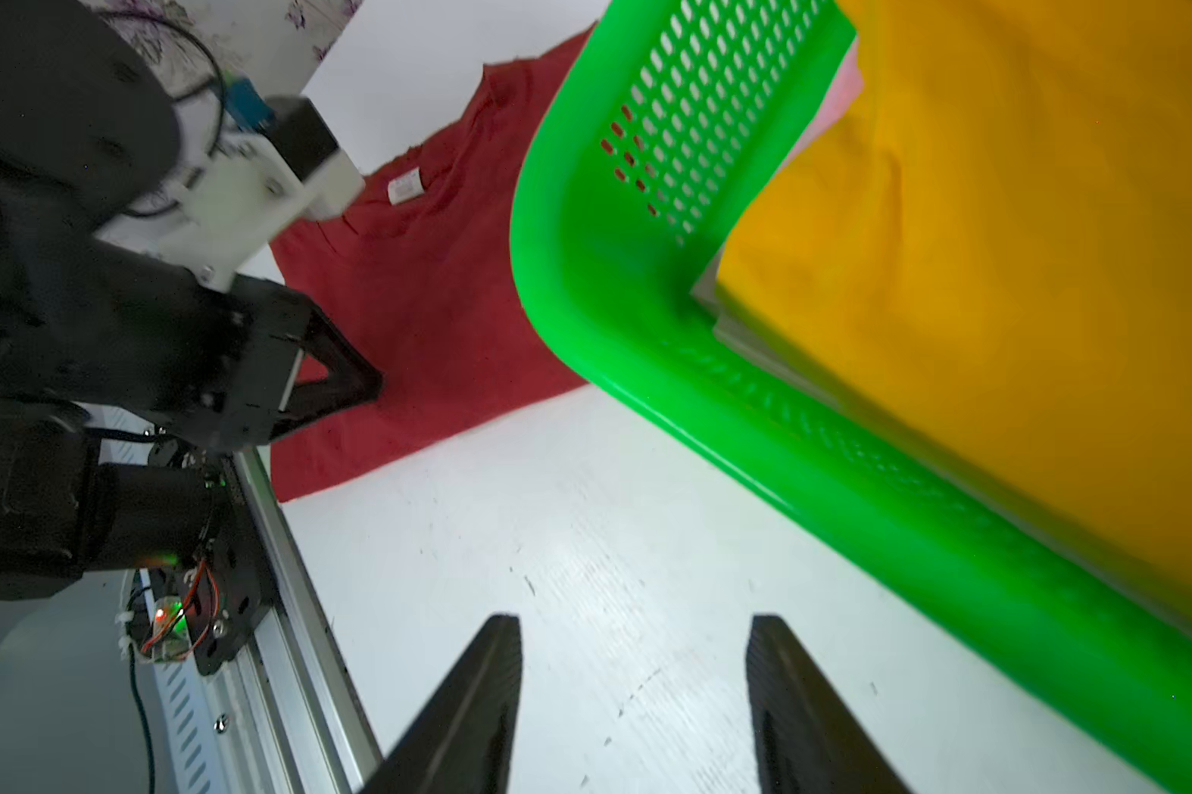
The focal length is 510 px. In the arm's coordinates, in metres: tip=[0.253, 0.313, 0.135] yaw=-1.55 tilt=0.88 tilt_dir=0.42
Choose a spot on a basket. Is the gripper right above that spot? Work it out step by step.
Basket: at (599, 256)
Going straight down, the gripper lands at: (756, 586)
Offset right in the picture: about -0.038 m
Offset up in the picture: about 0.112 m
Picture right, in the arm's axes = (cos(yaw), sin(yaw)) = (cos(-1.55), sin(-1.55)) = (0.021, -1.000)
Picture up, in the arm's axes = (-sin(yaw), cos(yaw)) = (1.000, 0.021)
Move = offset right * picture right + offset up * picture up = -0.038 * (0.021, -1.000) + 0.112 * (1.000, 0.021) = (0.111, 0.040) m
Goal = tip + move = (0.253, 0.313) + (0.111, 0.040) = (0.364, 0.353) m
Length of the move = sqrt(0.111^2 + 0.040^2) = 0.118 m
Lined up (within 0.02 m)? 0.118 >= 0.02, so no
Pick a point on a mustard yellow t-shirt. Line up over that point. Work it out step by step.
Mustard yellow t-shirt: at (1070, 216)
Going straight down, the gripper lands at: (756, 586)
Offset right in the picture: about 0.103 m
Offset up in the picture: about 0.096 m
Picture right, in the arm's axes = (cos(yaw), sin(yaw)) = (cos(-1.55), sin(-1.55)) = (0.021, -1.000)
Picture up, in the arm's axes = (-sin(yaw), cos(yaw)) = (1.000, 0.021)
Move = offset right * picture right + offset up * picture up = 0.103 * (0.021, -1.000) + 0.096 * (1.000, 0.021) = (0.098, -0.101) m
Goal = tip + move = (0.253, 0.313) + (0.098, -0.101) = (0.351, 0.212) m
Length of the move = sqrt(0.098^2 + (-0.101)^2) = 0.141 m
Lined up before the move (within 0.02 m)? 0.141 >= 0.02, so no
